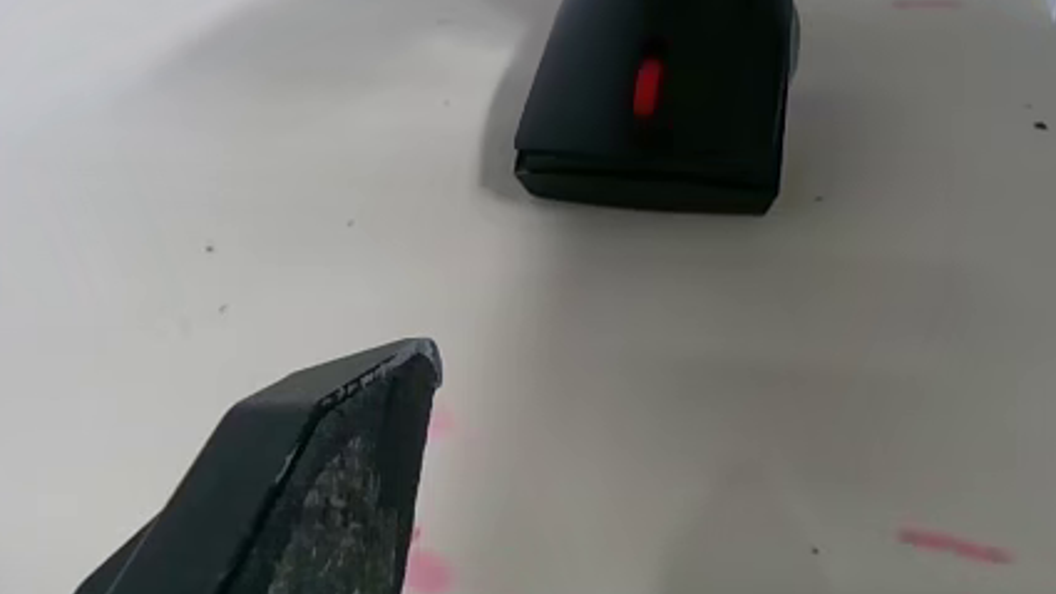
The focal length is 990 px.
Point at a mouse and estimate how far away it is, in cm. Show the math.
Pixel: (659, 93)
Opposite edges: (551, 35), (793, 65)
Size in pixels = sqrt((793 - 551)^2 + (65 - 35)^2) = 244 px
Actual size: about 5.8 cm
Distance from the camera = focal length * actual size / size in pixels = 990 * 5.8 / 244 = 23.5 cm
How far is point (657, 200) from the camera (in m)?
0.217
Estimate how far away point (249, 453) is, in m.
0.069
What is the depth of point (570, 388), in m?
0.186
